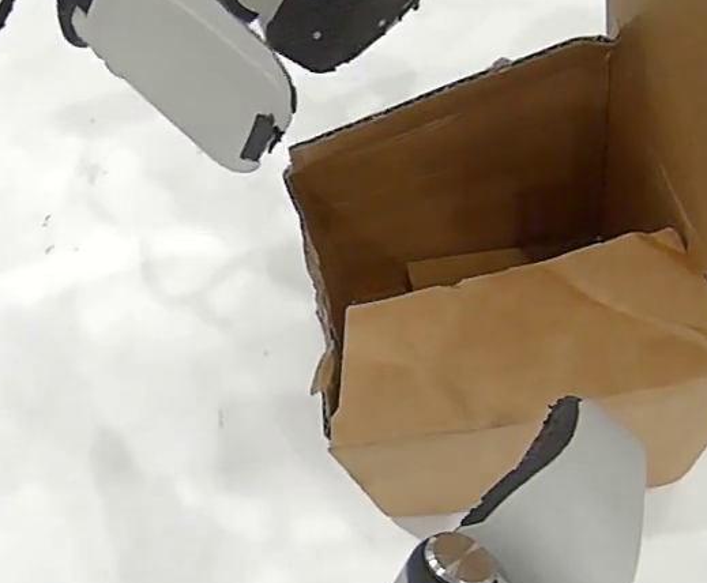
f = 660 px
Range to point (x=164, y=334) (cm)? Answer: 27 centimetres
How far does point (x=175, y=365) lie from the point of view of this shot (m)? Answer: 0.26 metres
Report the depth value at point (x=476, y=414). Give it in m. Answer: 0.15 metres
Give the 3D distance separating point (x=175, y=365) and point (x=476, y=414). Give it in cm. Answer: 15 centimetres
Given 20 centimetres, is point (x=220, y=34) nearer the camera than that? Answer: yes
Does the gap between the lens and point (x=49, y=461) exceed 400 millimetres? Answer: no
